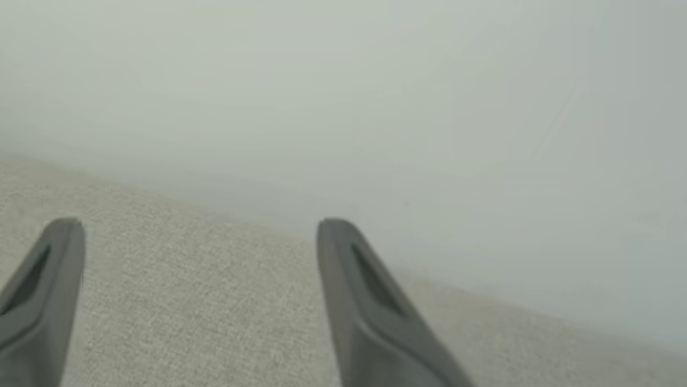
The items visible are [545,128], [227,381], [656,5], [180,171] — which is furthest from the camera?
[180,171]

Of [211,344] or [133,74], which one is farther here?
[133,74]

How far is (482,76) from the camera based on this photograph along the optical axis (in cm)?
48.4

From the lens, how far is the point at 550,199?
516 millimetres

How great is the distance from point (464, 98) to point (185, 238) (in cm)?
25.2

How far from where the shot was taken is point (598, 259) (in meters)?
0.531

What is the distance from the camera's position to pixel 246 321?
29.8 cm

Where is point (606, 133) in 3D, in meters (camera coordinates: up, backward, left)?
(0.044, -0.488, -0.188)

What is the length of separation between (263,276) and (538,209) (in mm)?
269

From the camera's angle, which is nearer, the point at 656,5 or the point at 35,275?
the point at 35,275

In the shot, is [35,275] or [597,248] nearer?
[35,275]

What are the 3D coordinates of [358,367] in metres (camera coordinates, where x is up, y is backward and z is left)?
(-0.024, -0.086, -0.002)

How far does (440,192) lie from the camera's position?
528 mm

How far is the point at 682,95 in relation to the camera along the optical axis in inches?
18.50

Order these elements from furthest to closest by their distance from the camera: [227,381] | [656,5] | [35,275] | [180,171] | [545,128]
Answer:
1. [180,171]
2. [545,128]
3. [656,5]
4. [227,381]
5. [35,275]

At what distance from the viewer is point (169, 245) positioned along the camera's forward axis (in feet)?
1.133

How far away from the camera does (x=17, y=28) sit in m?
0.528

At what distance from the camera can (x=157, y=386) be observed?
9.60 inches

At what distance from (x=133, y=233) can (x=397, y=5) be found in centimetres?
26.6

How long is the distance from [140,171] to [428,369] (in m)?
0.538

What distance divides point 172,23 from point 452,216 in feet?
0.963

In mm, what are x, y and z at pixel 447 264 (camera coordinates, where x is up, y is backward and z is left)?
(-62, -555, -88)

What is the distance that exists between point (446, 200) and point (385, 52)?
0.447ft
